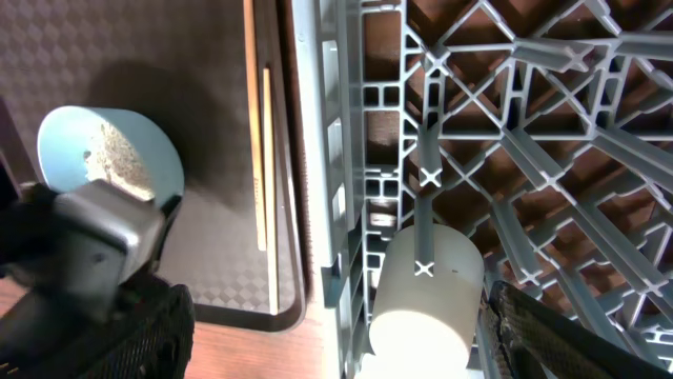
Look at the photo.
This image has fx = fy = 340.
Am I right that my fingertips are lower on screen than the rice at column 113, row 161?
yep

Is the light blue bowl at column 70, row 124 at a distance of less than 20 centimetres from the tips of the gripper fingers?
nope

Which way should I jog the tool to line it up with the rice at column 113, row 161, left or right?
left

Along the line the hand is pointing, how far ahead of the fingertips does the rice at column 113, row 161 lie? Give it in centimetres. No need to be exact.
roughly 21 centimetres

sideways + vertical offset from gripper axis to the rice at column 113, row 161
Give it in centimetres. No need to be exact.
19 centimetres left; 3 centimetres down

